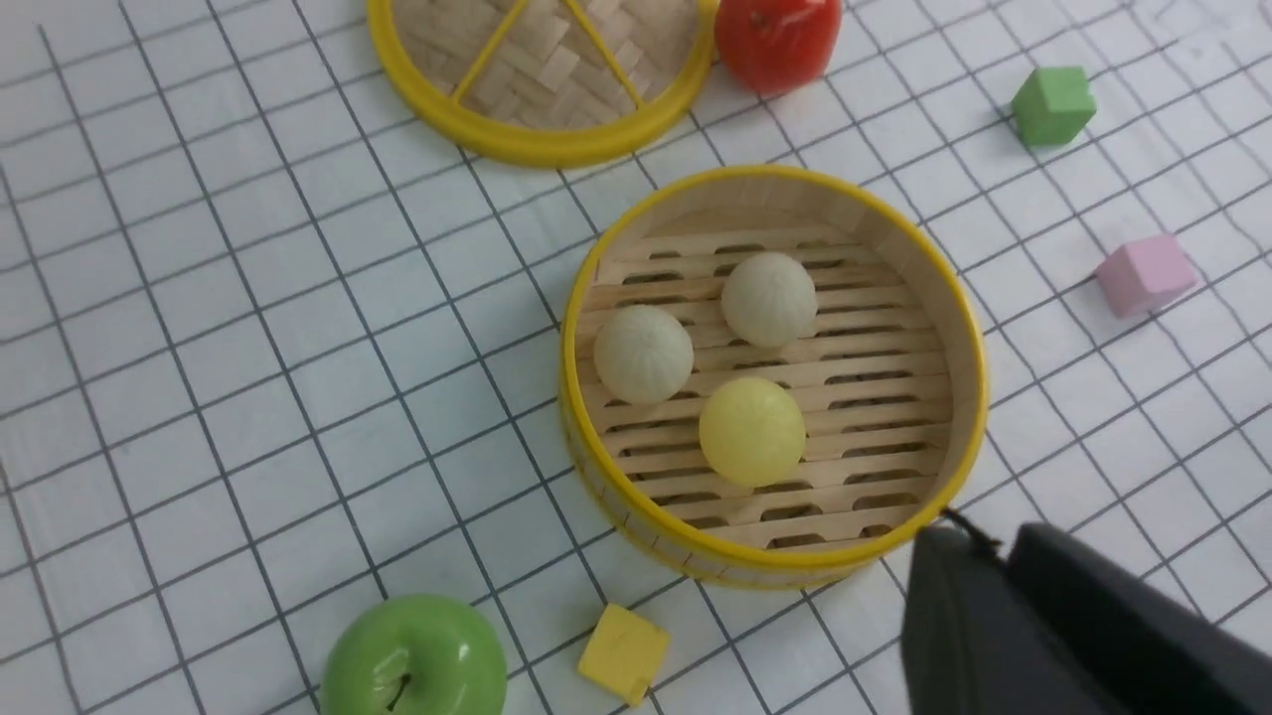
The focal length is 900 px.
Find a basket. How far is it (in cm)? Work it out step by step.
Position in the image: (970, 328)
Edges: (559, 377), (986, 377)
Size in pixels = 986 − 559 = 427 px
True size ≈ 22.1 cm
Distance from the camera = focal length × true size / size in pixels = 900 × 22.1 / 427 = 46.6 cm
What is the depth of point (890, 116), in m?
0.59
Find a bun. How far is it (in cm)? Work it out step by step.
Position in the image: (643, 353)
Edges: (609, 318), (676, 392)
Size in pixels = √((676 − 609)² + (392 − 318)²) = 100 px
True size ≈ 5.1 cm
Distance from the camera = focal length × true size / size in pixels = 900 × 5.1 / 100 = 45.9 cm
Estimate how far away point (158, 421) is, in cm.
47.6
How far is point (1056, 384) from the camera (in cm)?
53.4
